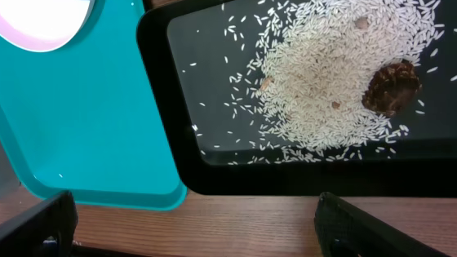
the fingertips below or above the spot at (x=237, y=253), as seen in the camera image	Above.
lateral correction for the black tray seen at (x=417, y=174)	Right.
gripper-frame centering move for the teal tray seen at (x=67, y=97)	168 mm left, 58 mm down.
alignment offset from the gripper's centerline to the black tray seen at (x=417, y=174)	189 mm right, 72 mm down.
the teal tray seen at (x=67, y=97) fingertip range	304 mm.
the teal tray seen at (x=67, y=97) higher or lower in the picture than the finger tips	Higher.
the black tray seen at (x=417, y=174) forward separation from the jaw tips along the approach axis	109 mm.
